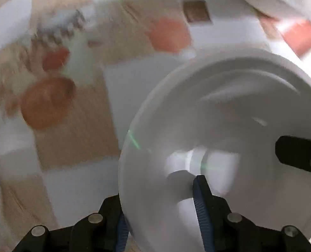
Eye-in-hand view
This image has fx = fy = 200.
- How far apart, point to point, are the point at (32,61) and the table at (136,21)? (Unit: m)
- approximately 0.094 meters
- Measure how far the point at (63,80) and the point at (59,139) are from each other. (Unit: m)
- approximately 0.045 meters
- Depth to the point at (59,139), please. (Unit: m)
- approximately 0.133 meters
- What is the depth value of the table at (136,21)? (Unit: m)
- approximately 0.136 meters
- the camera and the point at (253,3) more than 0.2 meters apart? Return a boolean.
- false
